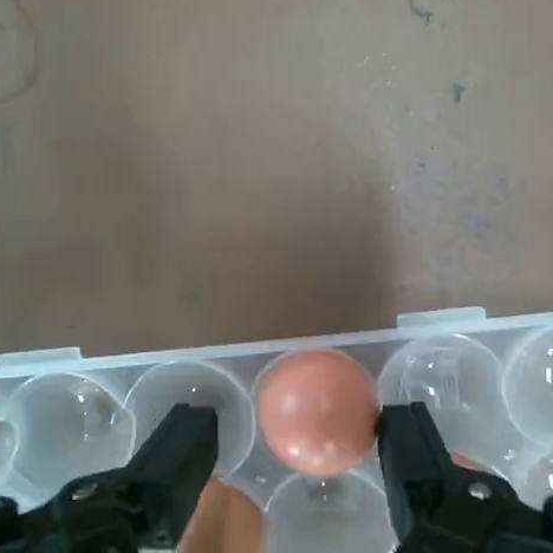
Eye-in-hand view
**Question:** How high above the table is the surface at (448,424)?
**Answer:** 1.8 cm

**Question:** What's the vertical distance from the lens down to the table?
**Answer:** 18.8 cm

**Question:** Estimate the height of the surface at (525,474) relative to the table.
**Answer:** 2.0 cm

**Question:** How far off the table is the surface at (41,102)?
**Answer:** 0.0 cm

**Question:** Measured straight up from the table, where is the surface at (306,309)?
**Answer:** 0.0 cm

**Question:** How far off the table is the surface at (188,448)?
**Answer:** 8.4 cm

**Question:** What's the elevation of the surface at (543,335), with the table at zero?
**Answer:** 2.3 cm

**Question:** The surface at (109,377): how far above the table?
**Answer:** 2.8 cm

